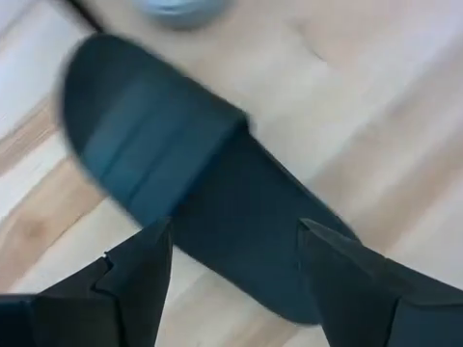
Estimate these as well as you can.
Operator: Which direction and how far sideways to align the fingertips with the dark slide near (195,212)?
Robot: left by 18 millimeters
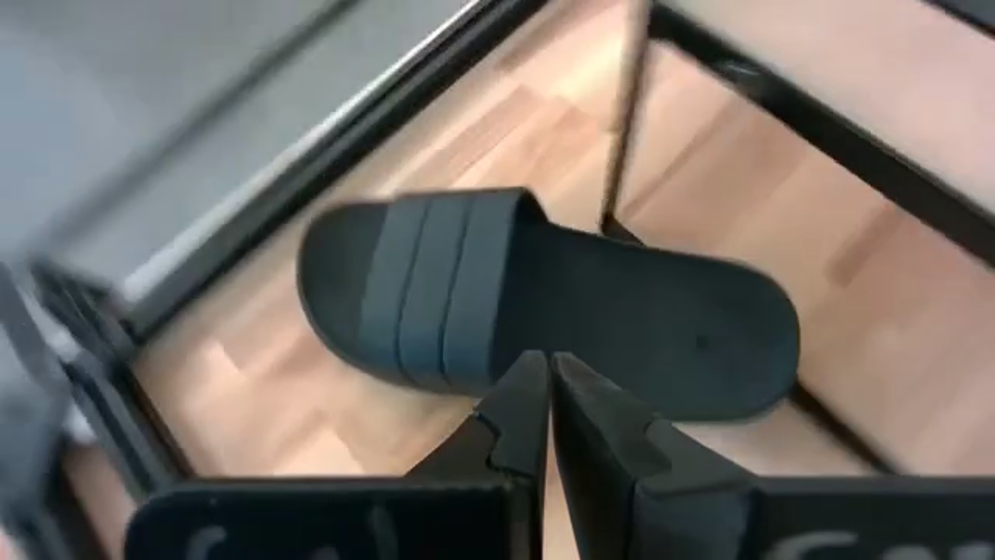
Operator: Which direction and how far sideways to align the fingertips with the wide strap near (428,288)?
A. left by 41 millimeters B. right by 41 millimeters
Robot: A
